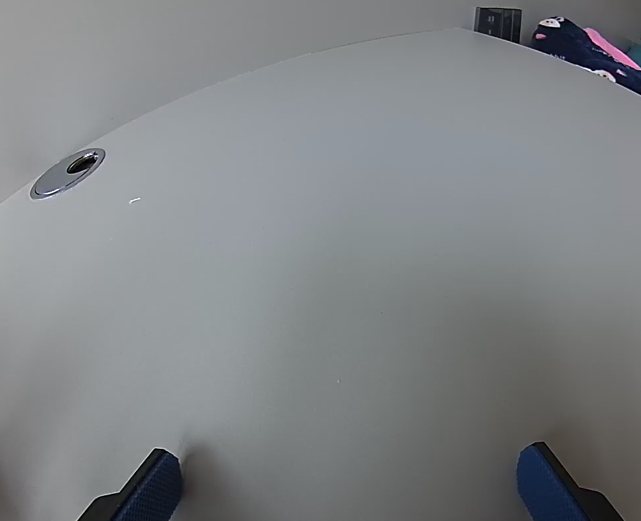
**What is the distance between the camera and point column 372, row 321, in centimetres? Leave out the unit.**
14

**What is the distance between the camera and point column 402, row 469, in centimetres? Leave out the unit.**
10

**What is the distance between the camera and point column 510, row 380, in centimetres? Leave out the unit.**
12

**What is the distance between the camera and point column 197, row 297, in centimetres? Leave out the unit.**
16

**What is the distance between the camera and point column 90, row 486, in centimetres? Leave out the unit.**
10

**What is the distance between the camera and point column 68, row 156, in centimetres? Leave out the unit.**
29

